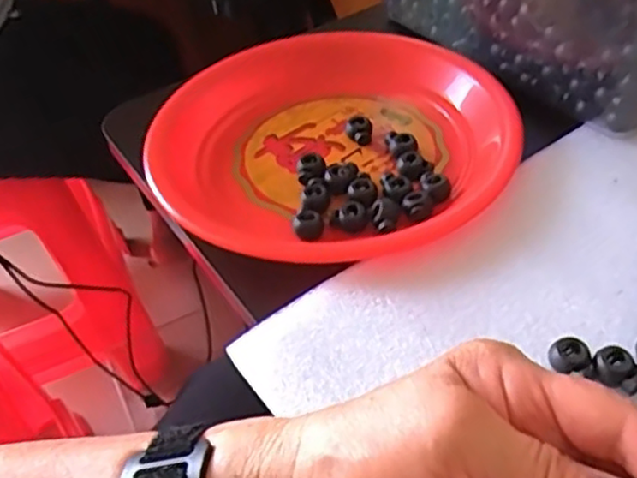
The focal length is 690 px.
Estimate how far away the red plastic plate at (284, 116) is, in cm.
43.8
